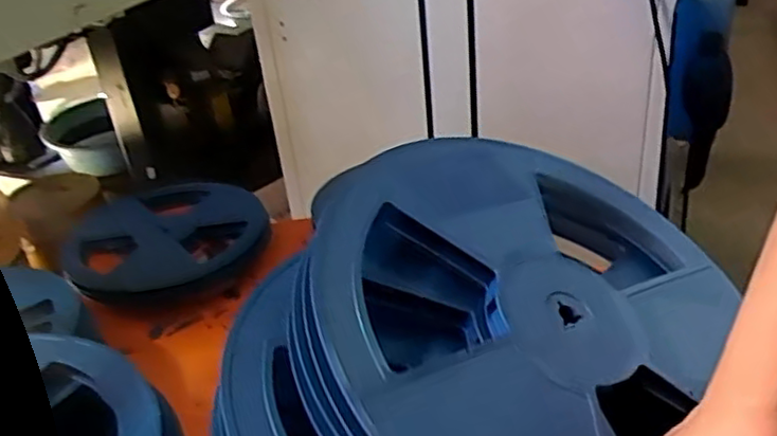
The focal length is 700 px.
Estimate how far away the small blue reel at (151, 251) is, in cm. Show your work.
Edges: (61, 268), (269, 215)
Actual size ≈ 35.7 cm
Size in pixels = sqrt((269 - 61)^2 + (268 - 215)^2) = 215 px
Depth = focal length * actual size / size in pixels = 700 * 35.7 / 215 = 116.2 cm
